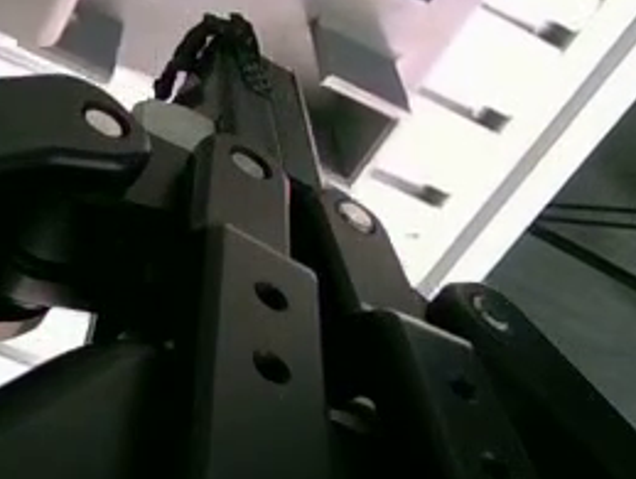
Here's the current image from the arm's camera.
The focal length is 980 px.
Prompt: please estimate depth for the spot at pixel x=126, y=438
Use cm. Leave out the unit.
Response: 8

Prompt: Is the separation between the spot at pixel x=521, y=389 and the camera under 30 centimetres? (Y/N)
Response: Y

Prompt: What distance is there between the spot at pixel x=521, y=389 and the spot at pixel x=480, y=477, in cm? Leave out the unit.
Response: 3

Prompt: what is distance between the spot at pixel x=570, y=237 and the spot at pixel x=126, y=438
Use cm. Leave out the unit.
Response: 135

Prompt: Given the spot at pixel x=342, y=33 and the spot at pixel x=627, y=141, return the one closer to the camera.
Response: spot at pixel x=342, y=33

Prompt: Need the farther of the spot at pixel x=570, y=237 and the spot at pixel x=278, y=313 from the camera.
Response: spot at pixel x=570, y=237

Prompt: Tell me how far into the scene the spot at pixel x=480, y=477 sits, measured from the camera. Use cm. Leave out the unit.
Response: 9

